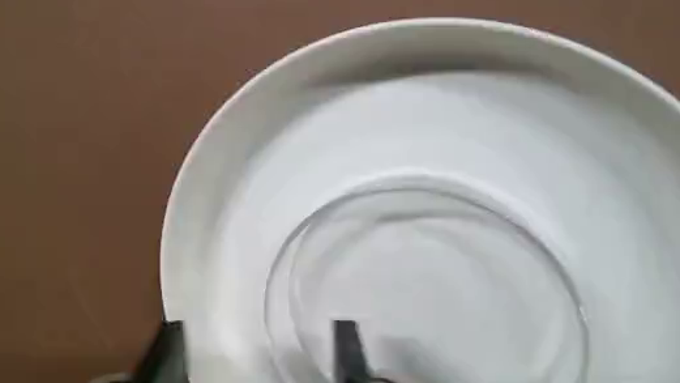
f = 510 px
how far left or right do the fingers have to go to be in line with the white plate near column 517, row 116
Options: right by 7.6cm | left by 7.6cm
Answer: right by 7.6cm
